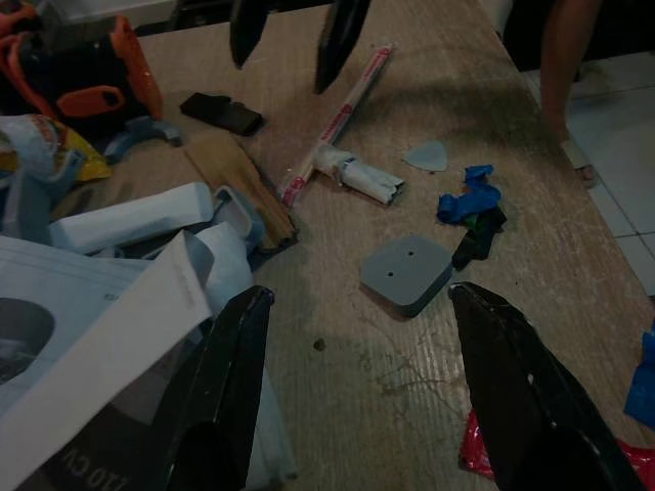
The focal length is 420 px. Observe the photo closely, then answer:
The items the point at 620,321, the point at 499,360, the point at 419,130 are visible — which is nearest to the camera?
the point at 499,360

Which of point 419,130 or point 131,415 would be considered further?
point 419,130

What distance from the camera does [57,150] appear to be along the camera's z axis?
12.27 inches

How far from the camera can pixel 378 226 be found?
0.272 m

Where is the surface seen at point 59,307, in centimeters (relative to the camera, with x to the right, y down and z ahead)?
(-13.8, 3.3, 20.5)

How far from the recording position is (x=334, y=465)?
19.3 cm

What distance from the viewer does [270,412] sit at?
0.640ft

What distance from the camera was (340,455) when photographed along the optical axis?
195 mm

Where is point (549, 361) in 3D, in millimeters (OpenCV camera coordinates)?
(40, 22, 76)

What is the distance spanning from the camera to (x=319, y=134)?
33.5 centimetres

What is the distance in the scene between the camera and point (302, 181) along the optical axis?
11.92 inches

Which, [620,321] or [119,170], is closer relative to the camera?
[620,321]

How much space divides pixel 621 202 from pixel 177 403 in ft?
3.925

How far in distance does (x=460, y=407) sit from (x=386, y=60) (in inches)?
12.37

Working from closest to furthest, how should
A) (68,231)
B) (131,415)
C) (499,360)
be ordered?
(499,360)
(131,415)
(68,231)

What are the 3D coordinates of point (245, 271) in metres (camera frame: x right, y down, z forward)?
(-0.050, 0.016, 0.231)

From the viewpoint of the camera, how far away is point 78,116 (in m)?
0.332

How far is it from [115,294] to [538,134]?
0.307 m

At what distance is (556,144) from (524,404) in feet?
0.926

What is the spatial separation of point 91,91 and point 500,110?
1.073ft

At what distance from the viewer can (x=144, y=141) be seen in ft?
1.164

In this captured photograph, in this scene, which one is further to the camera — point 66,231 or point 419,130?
point 419,130

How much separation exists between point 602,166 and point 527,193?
0.985 meters
